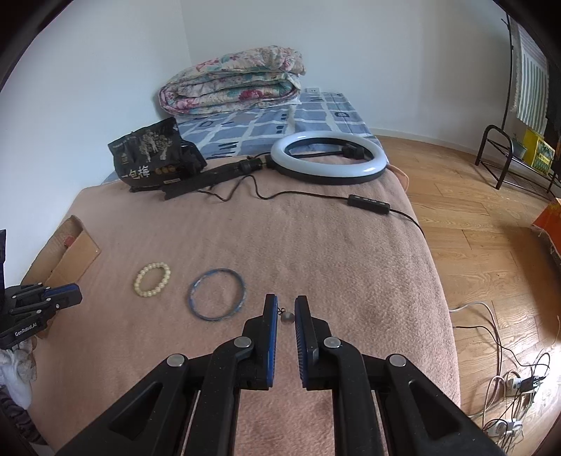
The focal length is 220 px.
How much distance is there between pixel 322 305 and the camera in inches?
8.67

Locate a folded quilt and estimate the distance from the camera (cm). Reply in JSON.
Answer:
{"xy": [231, 81], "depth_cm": 79.0}

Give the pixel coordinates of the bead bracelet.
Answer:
(153,280)

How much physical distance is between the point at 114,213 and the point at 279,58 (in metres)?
0.861

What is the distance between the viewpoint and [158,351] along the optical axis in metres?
0.194

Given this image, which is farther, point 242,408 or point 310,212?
point 310,212

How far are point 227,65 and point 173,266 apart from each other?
3.108ft

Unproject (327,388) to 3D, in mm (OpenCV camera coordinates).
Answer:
(17, 53, 65)

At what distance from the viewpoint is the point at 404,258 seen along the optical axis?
249 mm

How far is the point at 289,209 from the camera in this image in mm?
333

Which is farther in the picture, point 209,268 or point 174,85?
point 174,85

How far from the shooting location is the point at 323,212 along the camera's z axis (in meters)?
0.321

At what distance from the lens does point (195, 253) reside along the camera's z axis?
291 millimetres

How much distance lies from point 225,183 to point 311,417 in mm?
401

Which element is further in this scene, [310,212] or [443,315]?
[310,212]

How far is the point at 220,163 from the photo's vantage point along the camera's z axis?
466 mm

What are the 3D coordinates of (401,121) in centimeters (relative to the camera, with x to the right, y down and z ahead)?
(87.1, -88.5, 120.8)

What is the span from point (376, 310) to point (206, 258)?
0.223 metres

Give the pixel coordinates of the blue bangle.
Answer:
(216, 294)

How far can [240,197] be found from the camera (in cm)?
36.9

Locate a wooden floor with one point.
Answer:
(491, 239)
